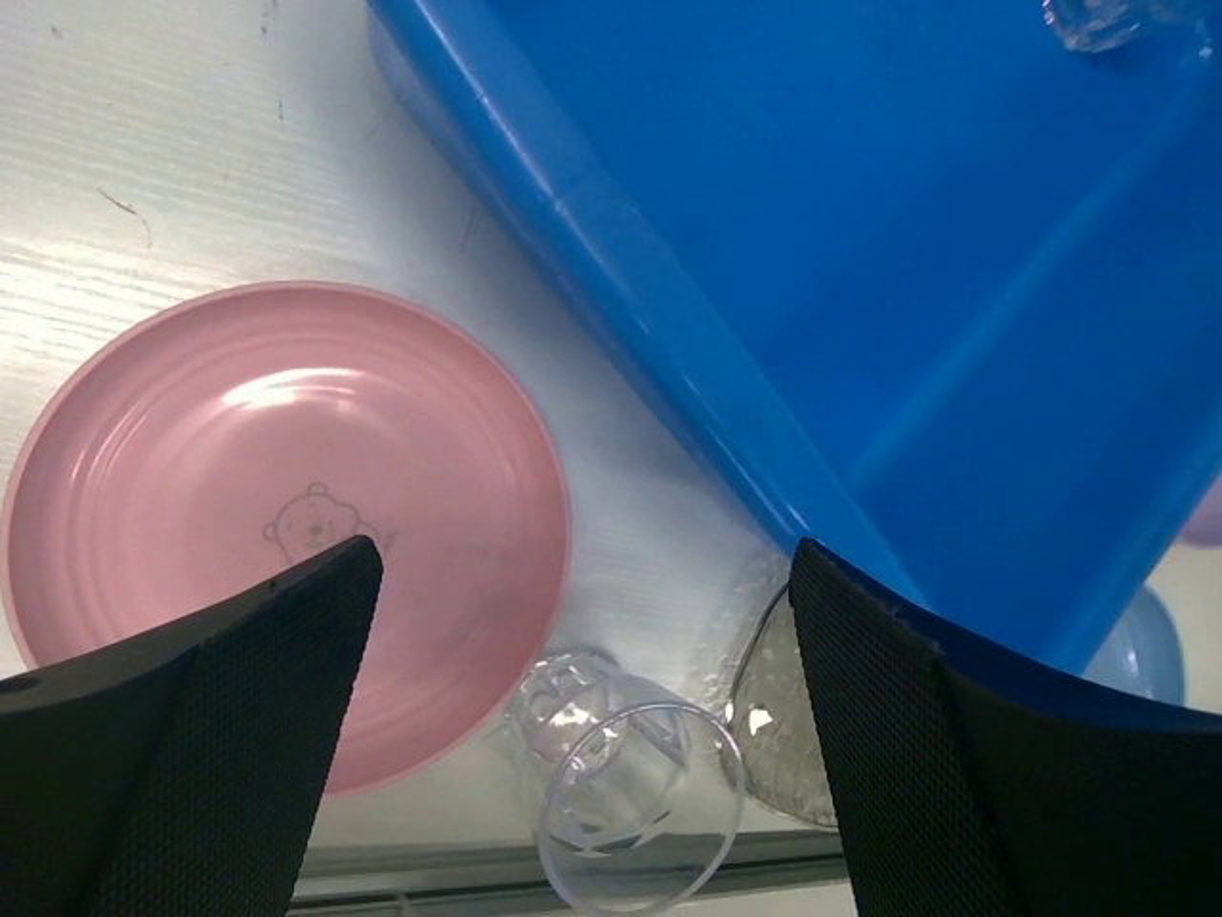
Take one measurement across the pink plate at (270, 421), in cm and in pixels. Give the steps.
Physical size ≈ 20.2 cm
Edges: (49, 409), (550, 626)
Apparent size = √((550 - 49)² + (626 - 409)²) = 546 px
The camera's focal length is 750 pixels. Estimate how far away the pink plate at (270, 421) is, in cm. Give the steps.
Depth = focal length × physical size / apparent size = 750 × 20.2 / 546 = 27.7 cm
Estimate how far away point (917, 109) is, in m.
0.392
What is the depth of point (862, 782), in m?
0.106
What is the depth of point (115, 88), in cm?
26.3
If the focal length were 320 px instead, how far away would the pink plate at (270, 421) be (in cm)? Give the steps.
Depth = focal length × physical size / apparent size = 320 × 20.2 / 546 = 11.8 cm
